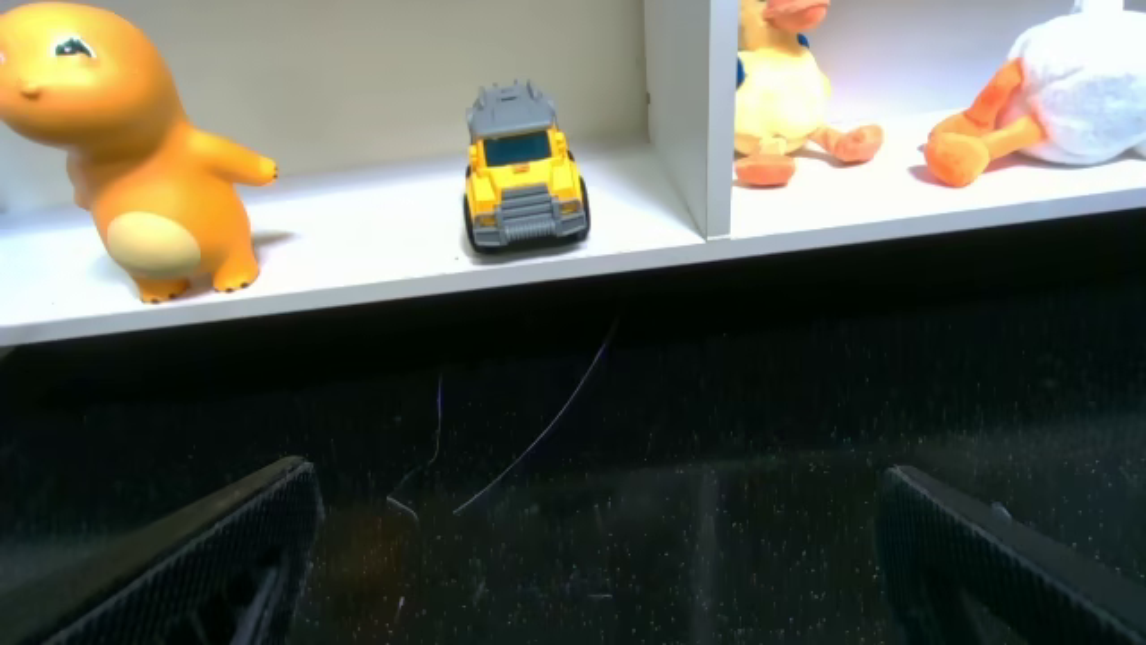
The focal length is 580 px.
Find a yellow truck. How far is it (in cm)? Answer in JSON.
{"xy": [527, 197], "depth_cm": 27.8}
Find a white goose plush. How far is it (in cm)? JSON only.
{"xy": [1057, 110], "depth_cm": 28.5}
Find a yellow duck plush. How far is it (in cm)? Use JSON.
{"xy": [785, 88], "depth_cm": 32.5}
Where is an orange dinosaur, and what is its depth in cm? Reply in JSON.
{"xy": [90, 95], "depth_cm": 24.4}
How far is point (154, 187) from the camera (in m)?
0.274
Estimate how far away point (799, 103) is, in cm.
32.6
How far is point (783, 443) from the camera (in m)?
0.308
